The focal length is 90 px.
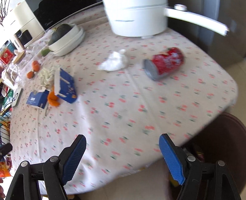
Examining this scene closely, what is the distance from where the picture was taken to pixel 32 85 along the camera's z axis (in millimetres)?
355

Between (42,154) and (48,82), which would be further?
(48,82)

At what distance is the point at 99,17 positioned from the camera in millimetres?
425

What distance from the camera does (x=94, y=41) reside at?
0.369 m

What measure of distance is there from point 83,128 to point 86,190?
14.0 cm

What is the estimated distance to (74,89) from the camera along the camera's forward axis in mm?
259

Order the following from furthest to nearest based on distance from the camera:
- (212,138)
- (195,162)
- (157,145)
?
(212,138), (157,145), (195,162)

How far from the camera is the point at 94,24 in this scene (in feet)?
1.424

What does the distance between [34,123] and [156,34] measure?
0.509 meters

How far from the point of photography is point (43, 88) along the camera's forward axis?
1.034ft

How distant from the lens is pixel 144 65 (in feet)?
0.722

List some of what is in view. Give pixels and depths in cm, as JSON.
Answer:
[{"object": "tissue", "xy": [114, 61], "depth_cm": 24.8}, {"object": "blue cartons", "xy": [37, 99], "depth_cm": 25.8}, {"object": "red can", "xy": [165, 63], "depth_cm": 19.0}]

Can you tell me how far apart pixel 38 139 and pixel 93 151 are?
193mm

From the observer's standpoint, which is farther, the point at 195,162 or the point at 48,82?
the point at 48,82

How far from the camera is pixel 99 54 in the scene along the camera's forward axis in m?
0.311

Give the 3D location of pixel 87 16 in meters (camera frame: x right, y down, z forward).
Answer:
(-0.177, -0.435, 0.393)

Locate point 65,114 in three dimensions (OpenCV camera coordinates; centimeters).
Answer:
(-13.9, 2.8, 23.8)

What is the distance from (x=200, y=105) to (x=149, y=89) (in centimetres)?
11.1
